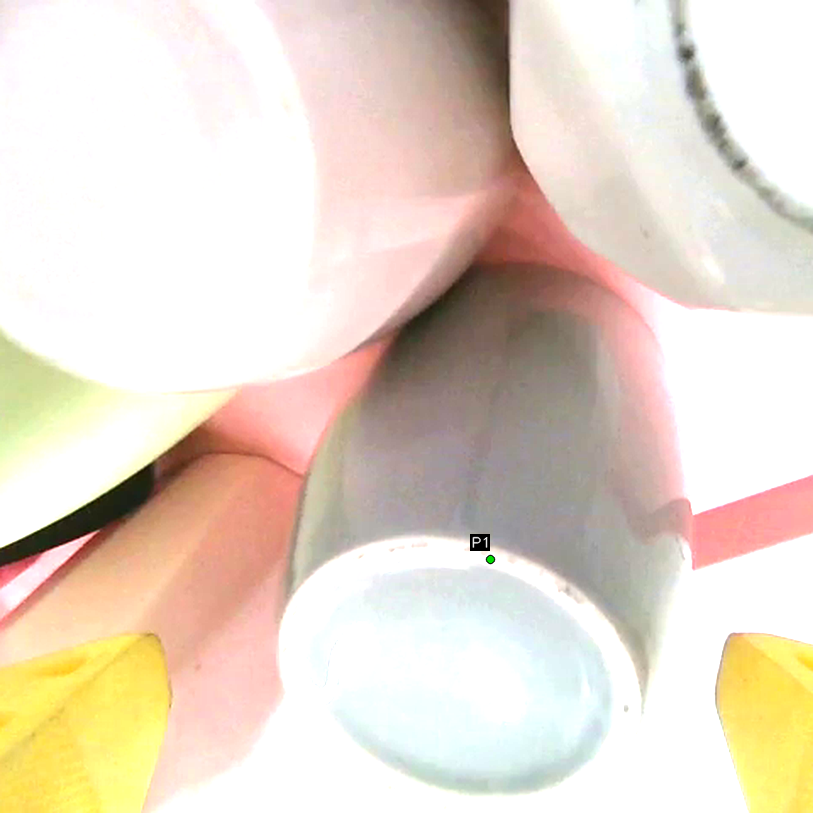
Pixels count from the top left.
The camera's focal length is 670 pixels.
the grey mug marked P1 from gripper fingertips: 2.1 centimetres
